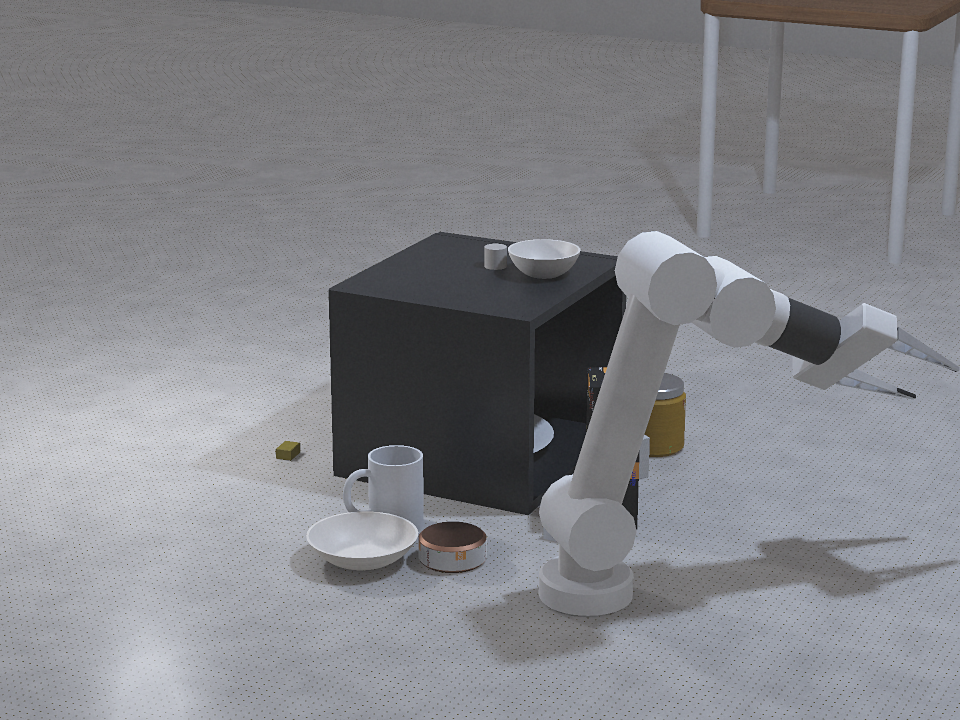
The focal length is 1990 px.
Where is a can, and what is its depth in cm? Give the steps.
Pixel: (452, 547)
Opposite edges: (418, 547), (486, 547)
Size in the image = 486 − 418 = 68 px
Physical size ≈ 8.4 cm
Depth = focal length × physical size ÷ size in the image = 1990 × 8.4 ÷ 68 = 245.8 cm
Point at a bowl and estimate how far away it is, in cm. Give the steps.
Pixel: (362, 539)
Opposite edges: (307, 540), (415, 540)
Size in the image = 415 − 307 = 108 px
Physical size ≈ 13.4 cm
Depth = focal length × physical size ÷ size in the image = 1990 × 13.4 ÷ 108 = 246.9 cm
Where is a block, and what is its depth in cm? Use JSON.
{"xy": [288, 450], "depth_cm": 278.0}
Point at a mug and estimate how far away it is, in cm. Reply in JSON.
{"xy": [392, 483], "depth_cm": 252.2}
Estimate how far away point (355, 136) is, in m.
4.672
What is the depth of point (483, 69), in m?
5.433
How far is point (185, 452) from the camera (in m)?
2.814
